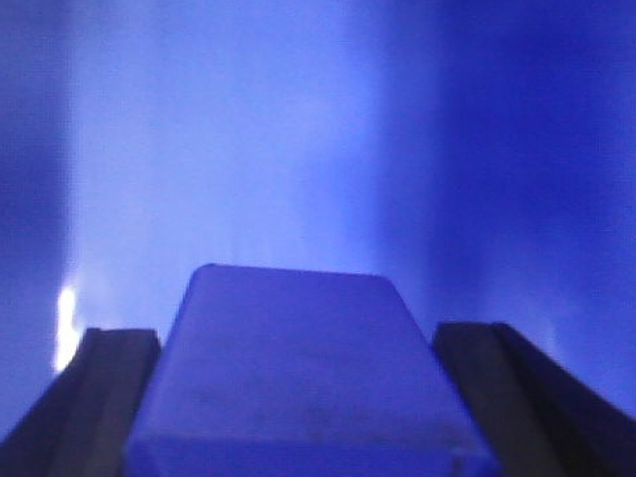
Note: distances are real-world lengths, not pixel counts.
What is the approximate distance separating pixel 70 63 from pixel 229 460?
0.207 m

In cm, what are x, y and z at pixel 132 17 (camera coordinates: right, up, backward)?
(-7.0, 8.3, -23.8)

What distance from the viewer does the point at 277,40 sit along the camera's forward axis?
24.6cm

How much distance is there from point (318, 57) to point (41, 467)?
0.656 feet

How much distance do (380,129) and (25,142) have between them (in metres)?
0.134

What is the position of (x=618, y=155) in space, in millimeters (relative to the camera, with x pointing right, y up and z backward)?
(120, 33, -263)

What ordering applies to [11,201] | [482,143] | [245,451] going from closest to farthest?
[245,451], [11,201], [482,143]

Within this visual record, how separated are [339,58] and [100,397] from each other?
18.9 cm

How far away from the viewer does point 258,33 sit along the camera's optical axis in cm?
24.5

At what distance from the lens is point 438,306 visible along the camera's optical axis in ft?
0.851

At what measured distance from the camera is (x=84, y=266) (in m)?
0.241

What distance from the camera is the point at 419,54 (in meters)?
0.253

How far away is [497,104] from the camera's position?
0.258 m

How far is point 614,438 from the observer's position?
0.263ft

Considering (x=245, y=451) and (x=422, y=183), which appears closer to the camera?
(x=245, y=451)

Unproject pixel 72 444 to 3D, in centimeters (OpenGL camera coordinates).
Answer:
(-3.0, -2.5, -8.0)

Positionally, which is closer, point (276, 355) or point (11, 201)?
point (276, 355)

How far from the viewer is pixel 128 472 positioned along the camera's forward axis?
0.071m

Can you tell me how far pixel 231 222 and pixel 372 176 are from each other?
57mm

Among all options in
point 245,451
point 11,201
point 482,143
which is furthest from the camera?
point 482,143

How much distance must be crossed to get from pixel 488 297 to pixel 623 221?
0.062 meters

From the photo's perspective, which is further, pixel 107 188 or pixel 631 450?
pixel 107 188

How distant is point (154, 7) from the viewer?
0.239 meters
